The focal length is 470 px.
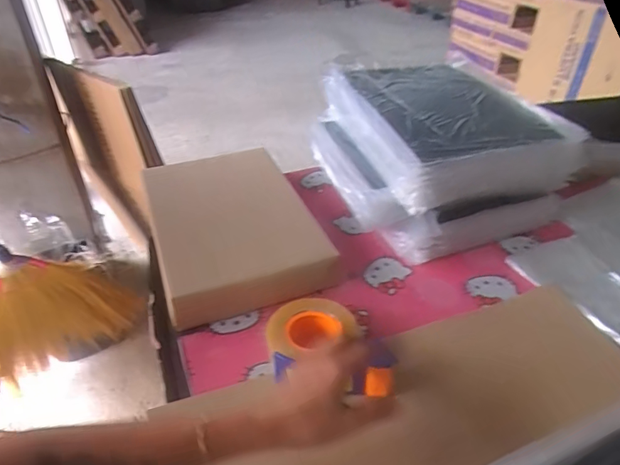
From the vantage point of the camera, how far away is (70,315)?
5.202 feet

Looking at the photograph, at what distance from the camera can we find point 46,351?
1599 mm

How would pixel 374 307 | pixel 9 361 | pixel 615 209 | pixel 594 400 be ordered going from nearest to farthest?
pixel 594 400
pixel 374 307
pixel 615 209
pixel 9 361

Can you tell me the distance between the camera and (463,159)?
2.374ft

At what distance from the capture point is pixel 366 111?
2.836 ft

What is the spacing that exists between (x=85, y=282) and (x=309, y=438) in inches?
54.93

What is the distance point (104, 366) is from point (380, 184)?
58.53 inches

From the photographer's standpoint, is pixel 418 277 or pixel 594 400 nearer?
pixel 594 400

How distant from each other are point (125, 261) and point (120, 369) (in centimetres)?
62.3

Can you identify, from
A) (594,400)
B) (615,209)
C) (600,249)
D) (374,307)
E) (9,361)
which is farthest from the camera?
(9,361)

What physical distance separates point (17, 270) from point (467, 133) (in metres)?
1.371

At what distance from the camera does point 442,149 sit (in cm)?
74.8

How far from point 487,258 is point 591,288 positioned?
164 mm

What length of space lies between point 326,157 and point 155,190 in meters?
0.365

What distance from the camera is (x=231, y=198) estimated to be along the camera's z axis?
106.4 centimetres

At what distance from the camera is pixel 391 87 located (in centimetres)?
95.4

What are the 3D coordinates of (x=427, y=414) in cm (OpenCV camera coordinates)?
(14.2, 21.9, 56.9)

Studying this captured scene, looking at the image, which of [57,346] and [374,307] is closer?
[374,307]

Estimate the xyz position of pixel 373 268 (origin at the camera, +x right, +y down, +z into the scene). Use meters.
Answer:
(0.109, 0.061, 0.809)

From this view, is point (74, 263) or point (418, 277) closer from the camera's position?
point (418, 277)

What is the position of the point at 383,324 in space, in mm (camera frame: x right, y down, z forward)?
(111, 139, 717)

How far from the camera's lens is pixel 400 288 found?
2.542 feet

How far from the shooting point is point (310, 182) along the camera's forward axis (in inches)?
42.11
